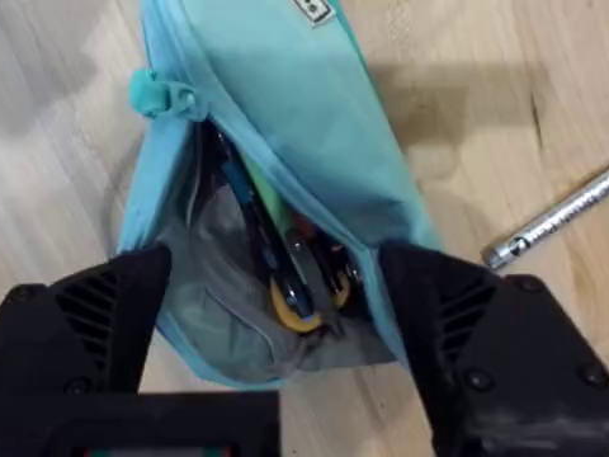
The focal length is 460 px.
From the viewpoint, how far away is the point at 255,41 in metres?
0.193

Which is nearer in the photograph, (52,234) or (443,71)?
(443,71)

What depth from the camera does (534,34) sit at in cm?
23.4

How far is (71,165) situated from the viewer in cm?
25.7

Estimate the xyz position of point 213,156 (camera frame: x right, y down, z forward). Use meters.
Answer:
(-0.045, -0.036, 0.228)

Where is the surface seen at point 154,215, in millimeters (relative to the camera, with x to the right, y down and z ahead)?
(-65, -6, 197)

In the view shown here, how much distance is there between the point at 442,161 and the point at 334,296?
93 millimetres

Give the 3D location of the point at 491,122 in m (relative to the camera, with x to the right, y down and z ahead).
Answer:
(0.097, -0.055, 0.247)

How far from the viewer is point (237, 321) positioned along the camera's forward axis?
9.47 inches

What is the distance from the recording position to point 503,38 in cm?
23.5

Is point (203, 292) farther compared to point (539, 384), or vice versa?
point (203, 292)

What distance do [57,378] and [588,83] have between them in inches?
10.40

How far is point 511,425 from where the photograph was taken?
102 millimetres

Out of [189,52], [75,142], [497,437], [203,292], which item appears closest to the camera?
[497,437]

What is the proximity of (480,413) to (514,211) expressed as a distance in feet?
0.601

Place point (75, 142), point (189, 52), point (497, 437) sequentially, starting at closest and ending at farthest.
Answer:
point (497, 437) < point (189, 52) < point (75, 142)

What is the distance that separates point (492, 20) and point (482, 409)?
7.80 inches

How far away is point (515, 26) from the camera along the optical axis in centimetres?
23.3

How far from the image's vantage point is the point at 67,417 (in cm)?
9.5

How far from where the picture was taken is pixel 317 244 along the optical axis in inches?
9.21

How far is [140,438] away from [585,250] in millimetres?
259

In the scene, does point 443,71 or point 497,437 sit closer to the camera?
point 497,437

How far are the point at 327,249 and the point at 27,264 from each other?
18.8 cm
